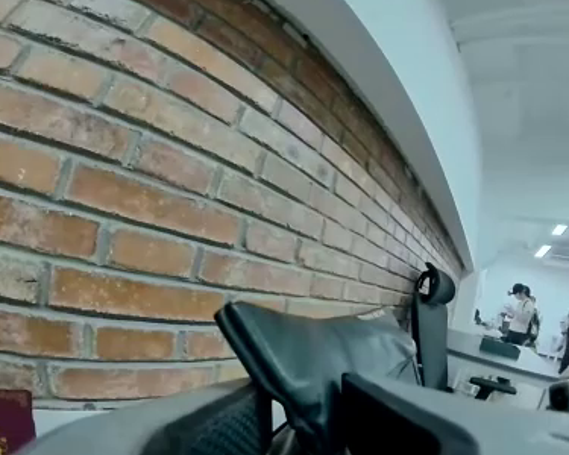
Prompt: Does the point at (443, 273) sit beyond the 40 cm mark from the camera?
1) No 2) Yes
Response: 2)

Prompt: what depth is the point at (507, 161) at
1) 92.6 cm 2) 199.9 cm 3) 136.1 cm 4) 63.1 cm
Response: 2)

Prompt: Distance to the point at (481, 205) exceeds distance to the point at (140, 228) by how much?
1) 1003.3 cm 2) 317.8 cm 3) 178.9 cm 4) 564.7 cm
Response: 3)

Prompt: Estimate depth: the point at (493, 211).
1) 373.3 cm 2) 193.8 cm
Response: 2)

Prompt: depth from camera for the point at (408, 220)
1) 81.9 cm 2) 141.7 cm
Response: 1)

Prompt: I need to know if the point at (295, 170) is closer than 30 cm to the camera.
1) No 2) Yes
Response: 1)

Prompt: Please estimate how far the point at (481, 205) lies from the point at (493, 211).
1) 24.2 cm 2) 38.1 cm 3) 15.4 cm
Response: 3)

